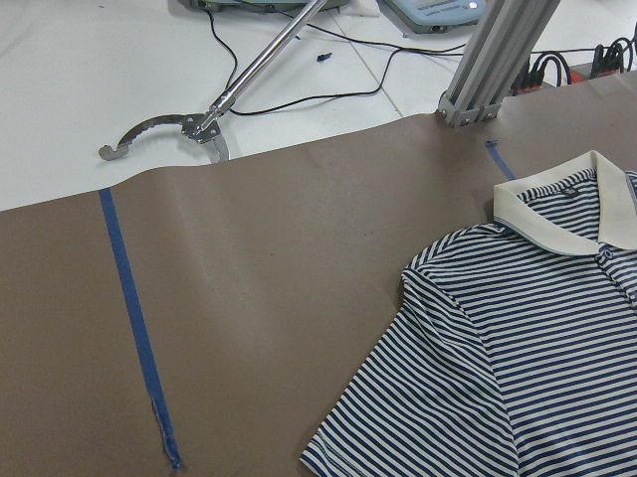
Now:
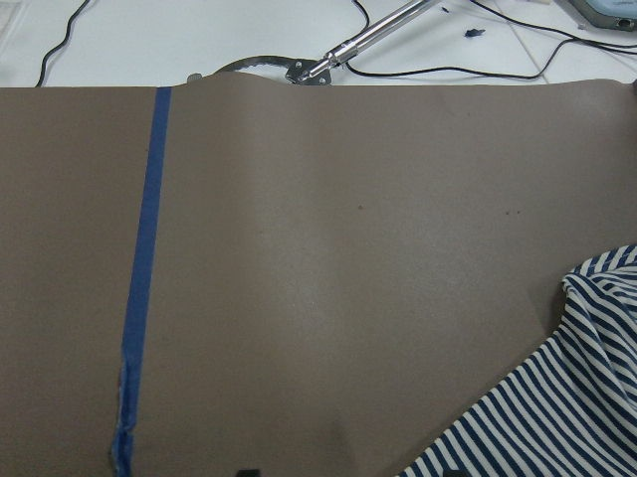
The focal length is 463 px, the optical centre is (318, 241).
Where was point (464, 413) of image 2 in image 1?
[357, 370]
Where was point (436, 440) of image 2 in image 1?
[345, 390]
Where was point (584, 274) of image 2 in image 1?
[413, 268]
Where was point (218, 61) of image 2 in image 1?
[117, 127]
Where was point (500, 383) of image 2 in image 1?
[374, 347]
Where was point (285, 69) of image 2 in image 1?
[179, 125]
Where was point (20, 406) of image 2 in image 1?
[97, 443]
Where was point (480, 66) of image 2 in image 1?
[333, 89]
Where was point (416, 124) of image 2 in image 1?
[295, 180]
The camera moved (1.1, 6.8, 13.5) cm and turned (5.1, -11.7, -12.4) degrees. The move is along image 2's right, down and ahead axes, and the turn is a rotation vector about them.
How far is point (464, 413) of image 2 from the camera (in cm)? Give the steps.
Match in image 1: (357, 370)
Lens distortion: small
Corrected for the turn = (357, 370) rotated by (-5.1, 11.7, 12.4) degrees = (422, 437)
Disparity in x = 422 − 464 = -42 px
Pixels from centre = 422 − 318 = 104 px
Depth = (focal length × move right − pixels from centre × move ahead) ÷ disparity = (463 × 1.1 − 104 × 13.5) ÷ (-42) = (509.3 − 1404) ÷ (-42) = -894.7 ÷ (-42) = 21.3 cm
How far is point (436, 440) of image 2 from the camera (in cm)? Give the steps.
Match in image 1: (345, 390)
Lens distortion: small
Corrected for the turn = (345, 390) rotated by (-5.1, 11.7, 12.4) degrees = (404, 455)
Disparity in x = 404 − 436 = -32 px
Pixels from centre = 404 − 318 = 86 px
Depth = (focal length × move right − pixels from centre × move ahead) ÷ disparity = (463 × 1.1 − 86 × 13.5) ÷ (-32) = (509.3 − 1161) ÷ (-32) = -651.7 ÷ (-32) = 20.4 cm
